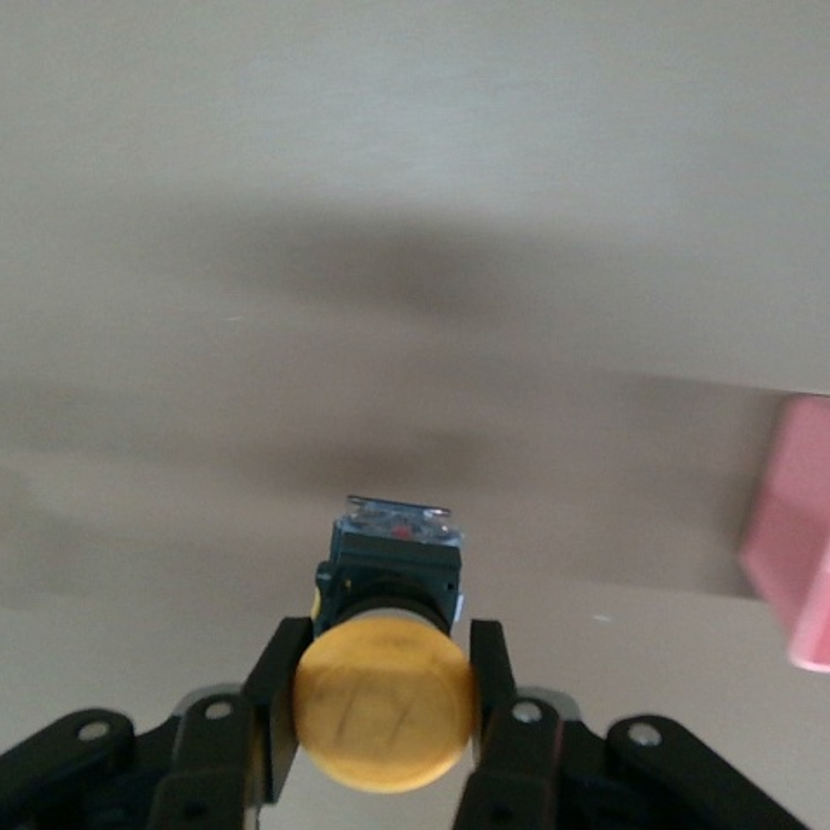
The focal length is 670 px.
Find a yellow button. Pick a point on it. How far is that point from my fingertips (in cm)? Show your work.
Where the fingertips would meet: pixel (394, 661), depth ≈ 16.4 cm
Yellow button: pixel (383, 692), depth ≈ 13.2 cm
Forward = object depth - fingertip depth = 13.2 - 16.4 = -3.2 cm
Right of the fingertips ≈ 0.0 cm
Down from the fingertips ≈ -0.5 cm
Total distance = √(forward² + right² + down²) = √((-3.2)² + 0.0² + (-0.5)²) = 3.2 cm
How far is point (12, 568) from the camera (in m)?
0.329
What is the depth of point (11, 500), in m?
0.317
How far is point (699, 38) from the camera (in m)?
0.263
